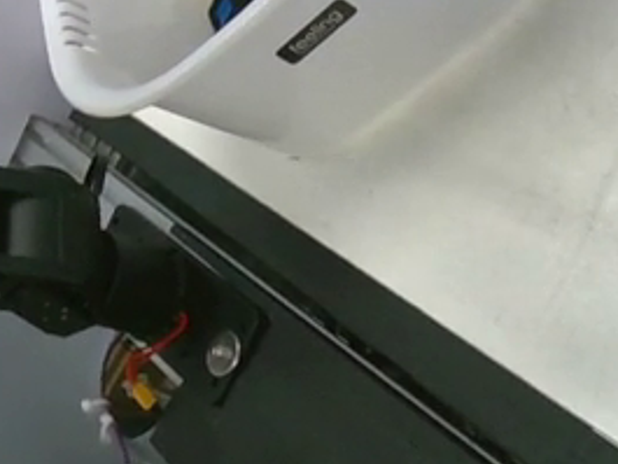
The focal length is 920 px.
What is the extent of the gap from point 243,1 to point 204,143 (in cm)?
11.7

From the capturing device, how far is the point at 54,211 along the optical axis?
556mm

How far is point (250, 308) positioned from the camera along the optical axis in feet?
1.95

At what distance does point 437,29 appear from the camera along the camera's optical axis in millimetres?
503

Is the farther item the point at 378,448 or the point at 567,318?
the point at 378,448

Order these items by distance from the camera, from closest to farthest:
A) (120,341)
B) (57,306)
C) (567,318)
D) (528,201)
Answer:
1. (567,318)
2. (528,201)
3. (57,306)
4. (120,341)

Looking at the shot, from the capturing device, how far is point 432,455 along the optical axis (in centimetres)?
47.0

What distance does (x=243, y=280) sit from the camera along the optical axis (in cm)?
61.6

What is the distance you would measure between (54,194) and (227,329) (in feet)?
0.44

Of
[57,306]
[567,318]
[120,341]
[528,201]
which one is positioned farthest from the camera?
[120,341]

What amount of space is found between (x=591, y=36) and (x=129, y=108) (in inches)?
9.37

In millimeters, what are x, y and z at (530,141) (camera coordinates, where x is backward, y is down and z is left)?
(-485, -48, -117)

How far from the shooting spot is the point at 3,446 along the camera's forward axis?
76.3 centimetres

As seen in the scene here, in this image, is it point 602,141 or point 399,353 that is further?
point 399,353

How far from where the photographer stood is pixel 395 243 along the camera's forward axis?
53.1cm

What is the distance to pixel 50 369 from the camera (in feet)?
2.45

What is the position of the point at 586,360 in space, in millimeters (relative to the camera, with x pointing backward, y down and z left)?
(-424, 60, -132)

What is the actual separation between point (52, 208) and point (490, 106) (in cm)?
25.8

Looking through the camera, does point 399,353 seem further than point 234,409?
No

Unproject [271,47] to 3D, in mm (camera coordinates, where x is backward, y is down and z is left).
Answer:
(-472, -89, 17)

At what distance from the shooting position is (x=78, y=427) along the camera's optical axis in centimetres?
69.6

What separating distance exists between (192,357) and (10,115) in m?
0.35
